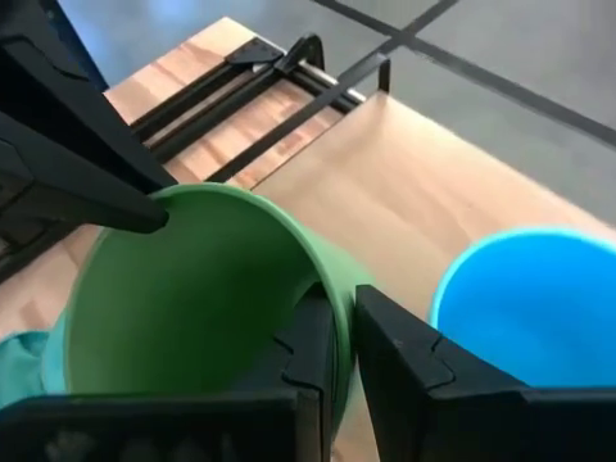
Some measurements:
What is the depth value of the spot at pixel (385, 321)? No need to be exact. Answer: 8 cm
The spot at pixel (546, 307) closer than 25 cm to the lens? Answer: yes
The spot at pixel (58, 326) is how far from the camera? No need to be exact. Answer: 39 cm
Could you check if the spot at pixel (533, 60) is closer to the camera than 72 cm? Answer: no
